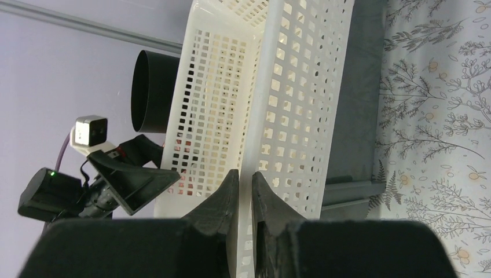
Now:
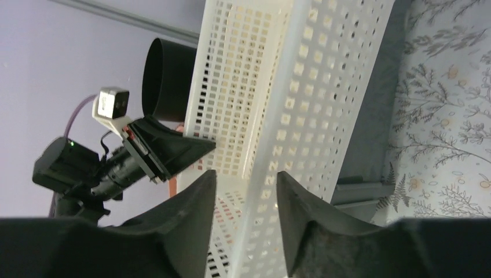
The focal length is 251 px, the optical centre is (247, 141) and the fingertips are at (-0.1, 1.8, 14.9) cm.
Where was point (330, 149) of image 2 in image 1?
[313, 152]
